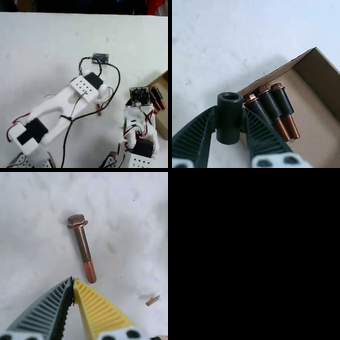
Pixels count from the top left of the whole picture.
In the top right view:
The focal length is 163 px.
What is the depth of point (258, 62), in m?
0.256
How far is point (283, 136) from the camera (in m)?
0.197
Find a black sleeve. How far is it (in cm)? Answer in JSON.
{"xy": [229, 121], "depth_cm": 12.4}
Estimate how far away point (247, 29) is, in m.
0.281
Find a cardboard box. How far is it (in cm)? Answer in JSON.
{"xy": [323, 83], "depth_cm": 23.8}
